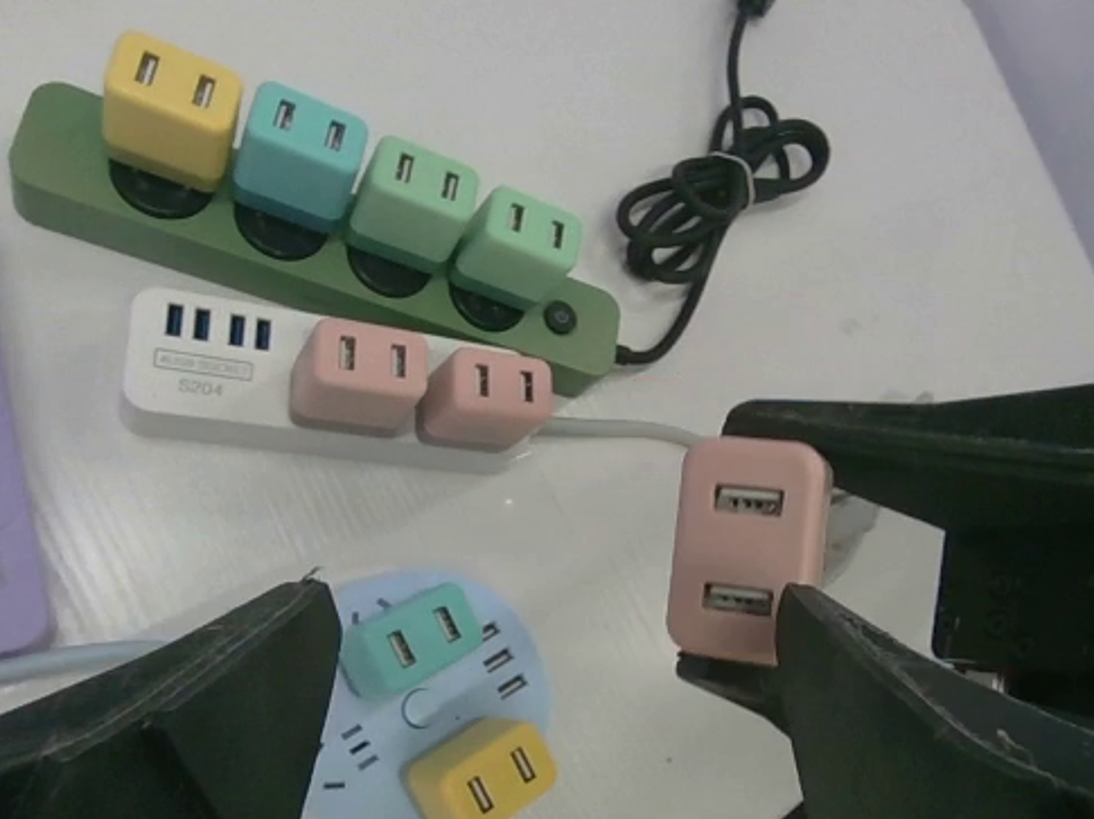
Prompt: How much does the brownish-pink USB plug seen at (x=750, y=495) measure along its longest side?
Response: ~3.9 centimeters

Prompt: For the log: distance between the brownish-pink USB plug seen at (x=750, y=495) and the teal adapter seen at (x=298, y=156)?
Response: ~22.9 centimeters

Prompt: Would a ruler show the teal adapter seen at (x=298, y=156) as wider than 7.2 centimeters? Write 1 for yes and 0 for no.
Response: 0

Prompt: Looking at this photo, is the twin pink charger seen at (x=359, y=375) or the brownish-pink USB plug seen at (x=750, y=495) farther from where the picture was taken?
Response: the twin pink charger

